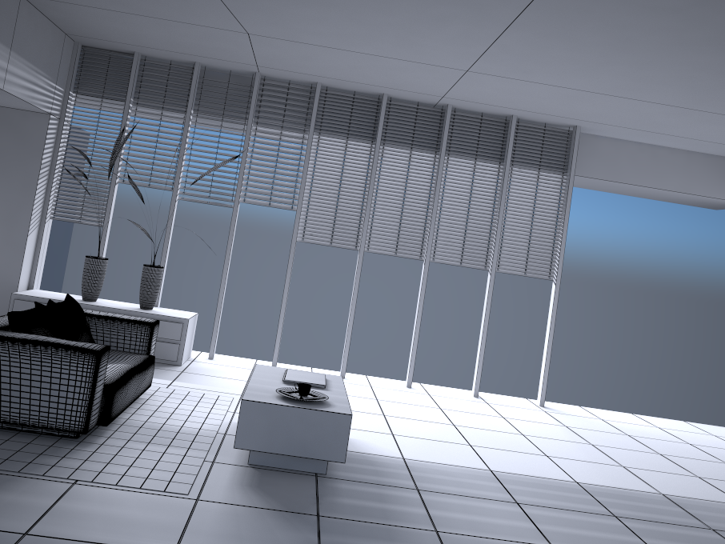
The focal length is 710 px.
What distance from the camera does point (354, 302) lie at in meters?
7.51

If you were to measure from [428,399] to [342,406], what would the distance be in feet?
9.36

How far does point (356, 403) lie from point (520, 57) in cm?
328

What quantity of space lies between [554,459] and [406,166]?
3.44 metres

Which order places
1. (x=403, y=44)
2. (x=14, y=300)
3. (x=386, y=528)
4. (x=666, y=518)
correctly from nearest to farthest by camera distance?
(x=386, y=528), (x=666, y=518), (x=403, y=44), (x=14, y=300)

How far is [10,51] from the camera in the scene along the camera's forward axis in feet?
19.0

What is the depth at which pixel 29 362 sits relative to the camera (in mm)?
4049

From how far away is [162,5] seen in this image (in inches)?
216

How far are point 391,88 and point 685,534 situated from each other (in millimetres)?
4739

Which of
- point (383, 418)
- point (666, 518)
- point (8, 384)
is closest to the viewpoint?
point (8, 384)

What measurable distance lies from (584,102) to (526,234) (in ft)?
5.51

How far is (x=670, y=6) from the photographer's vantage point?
4094 mm

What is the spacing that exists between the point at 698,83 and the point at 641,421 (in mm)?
3846

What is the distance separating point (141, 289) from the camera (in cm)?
697

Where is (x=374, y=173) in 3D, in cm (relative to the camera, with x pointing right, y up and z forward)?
(13, 106, 747)

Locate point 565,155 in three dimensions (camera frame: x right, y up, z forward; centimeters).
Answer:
(225, 129, 776)

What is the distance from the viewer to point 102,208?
7372 mm

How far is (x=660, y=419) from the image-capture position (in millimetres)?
8082

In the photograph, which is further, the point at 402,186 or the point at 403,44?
the point at 402,186

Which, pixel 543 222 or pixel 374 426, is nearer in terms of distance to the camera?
pixel 374 426

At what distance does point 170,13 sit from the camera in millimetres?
5682

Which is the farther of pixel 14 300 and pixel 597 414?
pixel 597 414

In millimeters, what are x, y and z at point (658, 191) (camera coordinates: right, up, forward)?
(3466, 945, 8252)
